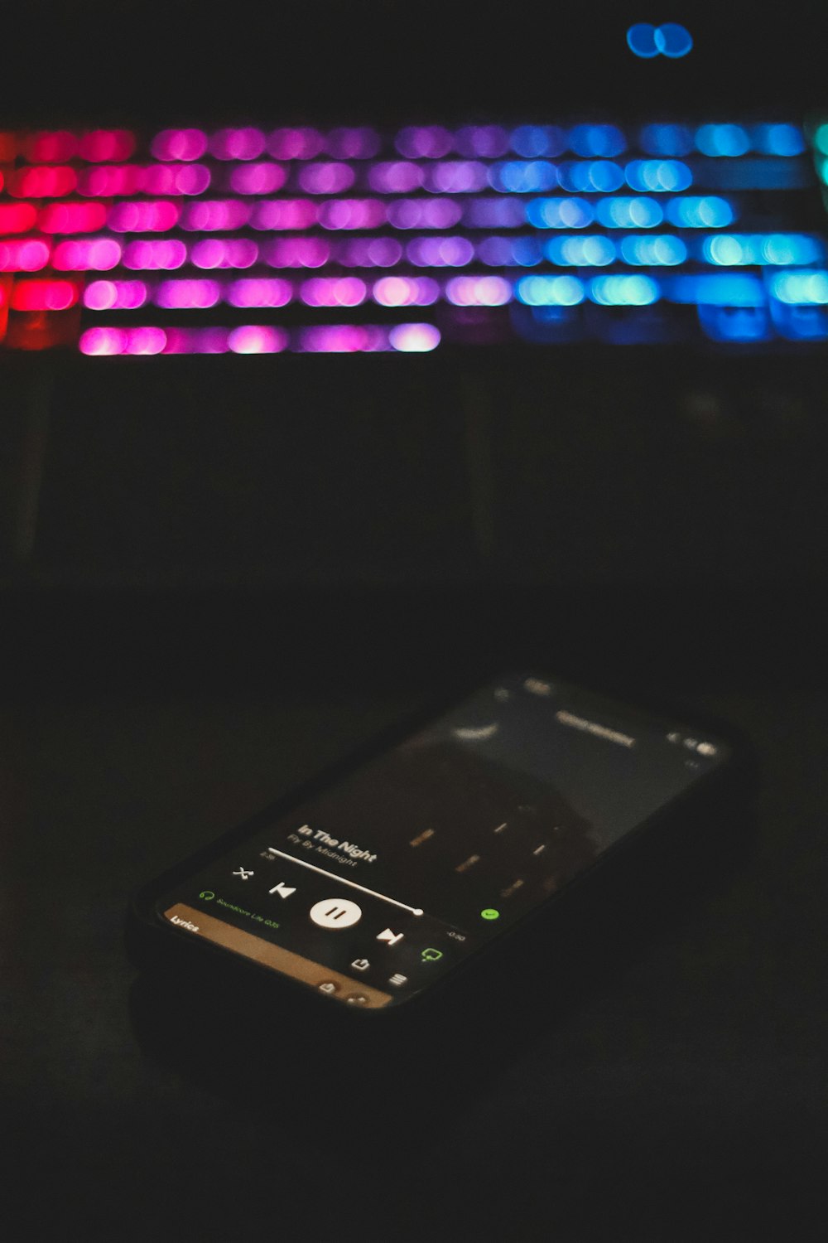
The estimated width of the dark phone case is 0.064 meters.
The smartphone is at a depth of 0.463 meters.
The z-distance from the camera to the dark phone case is 0.426 meters.
